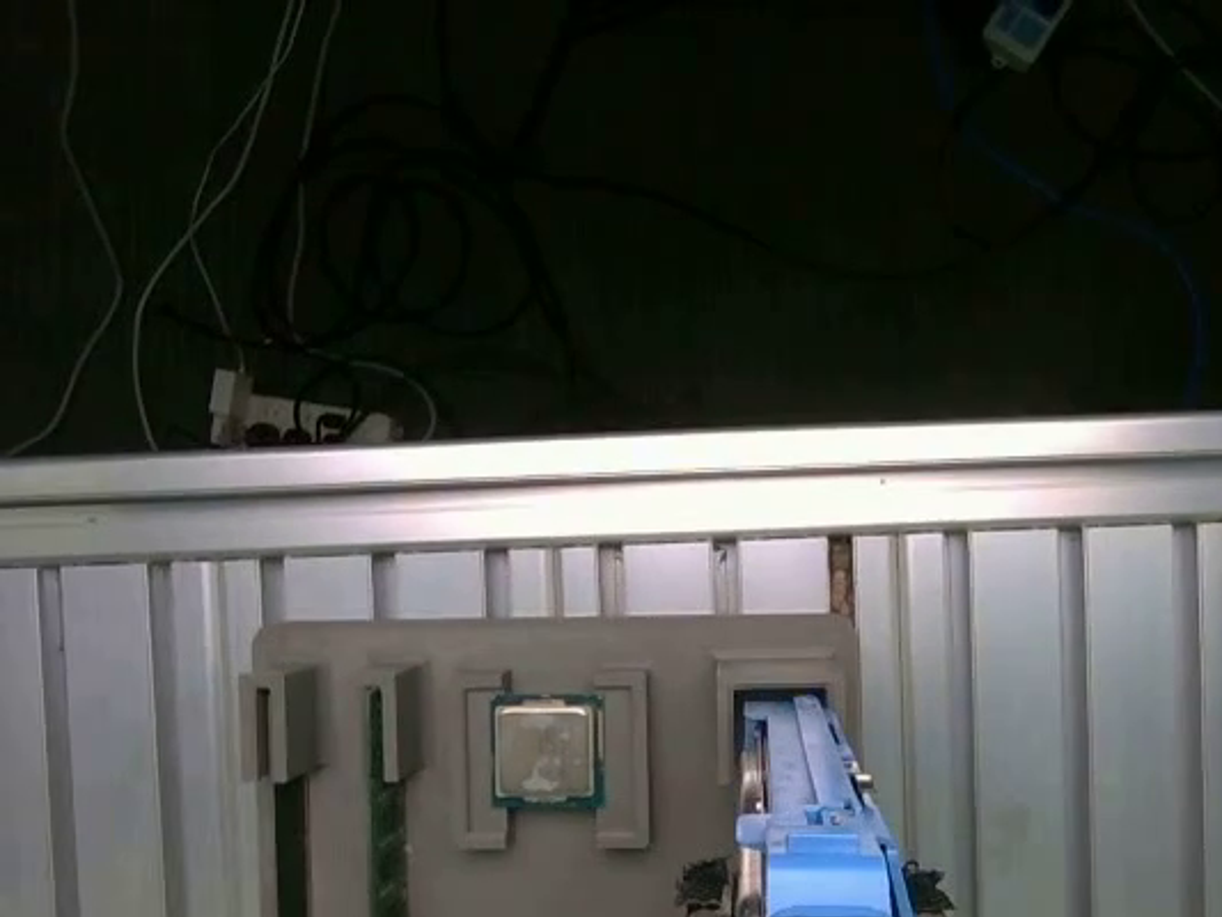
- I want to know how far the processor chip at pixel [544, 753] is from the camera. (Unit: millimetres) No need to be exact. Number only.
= 294
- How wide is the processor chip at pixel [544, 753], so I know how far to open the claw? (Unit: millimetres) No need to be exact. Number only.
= 37
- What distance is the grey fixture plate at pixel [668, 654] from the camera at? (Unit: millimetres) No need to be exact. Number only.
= 306
